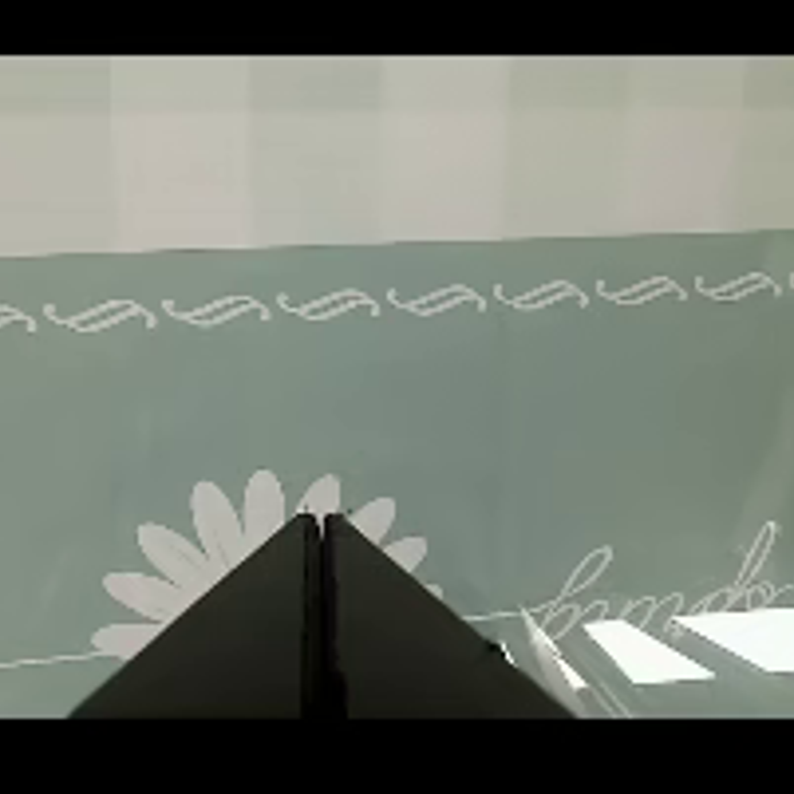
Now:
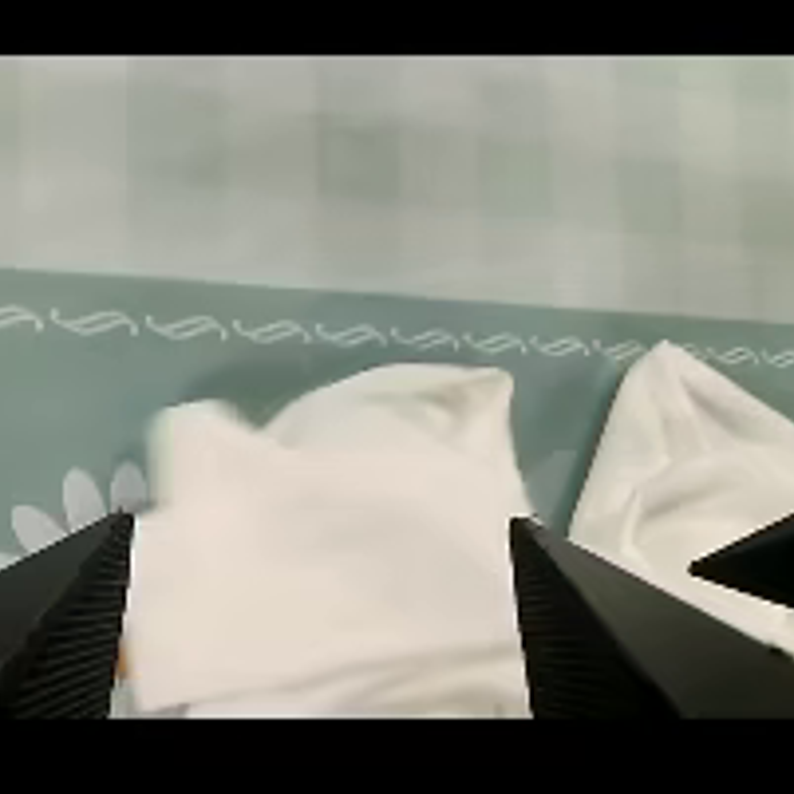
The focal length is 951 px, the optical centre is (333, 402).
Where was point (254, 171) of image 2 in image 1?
[420, 93]
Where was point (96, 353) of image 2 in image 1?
[225, 350]
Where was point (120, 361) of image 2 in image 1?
[253, 357]
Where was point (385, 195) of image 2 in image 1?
[598, 104]
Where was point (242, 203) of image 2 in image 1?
[403, 139]
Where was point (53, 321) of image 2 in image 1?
[173, 317]
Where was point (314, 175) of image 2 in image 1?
[500, 88]
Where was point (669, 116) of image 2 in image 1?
out of view
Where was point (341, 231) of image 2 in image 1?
[534, 162]
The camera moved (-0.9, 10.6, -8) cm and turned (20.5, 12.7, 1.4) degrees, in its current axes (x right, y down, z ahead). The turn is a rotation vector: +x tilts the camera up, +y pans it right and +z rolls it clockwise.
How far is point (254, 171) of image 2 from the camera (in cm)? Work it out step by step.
In image 1: (420, 93)
Lens distortion: small
With the camera's turn undone = (420, 93) rotated by (-20.5, -12.7, -1.4) degrees = (204, 445)
Disparity in y = 445 - 171 = 274 px
Pixels from centre = 445 - 402 = 43 px
Depth = (focal length * move down - pixels from centre * move ahead) / disparity = (951 * 10.6 - 43 * (-8)) / 274 = (10080.6 - (-344)) / 274 = 10424.6 / 274 = 38.0 cm
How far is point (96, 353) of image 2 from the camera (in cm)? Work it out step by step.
In image 1: (225, 350)
Lens distortion: small
With the camera's turn undone = (225, 350) rotated by (-20.5, -12.7, -1.4) degrees = (-8, 714)
Disparity in y = 714 - 353 = 361 px
Pixels from centre = 714 - 402 = 312 px
Depth = (focal length * move down - pixels from centre * move ahead) / disparity = (951 * 10.6 - 312 * (-8)) / 361 = (10080.6 - (-2496)) / 361 = 12576.6 / 361 = 34.8 cm
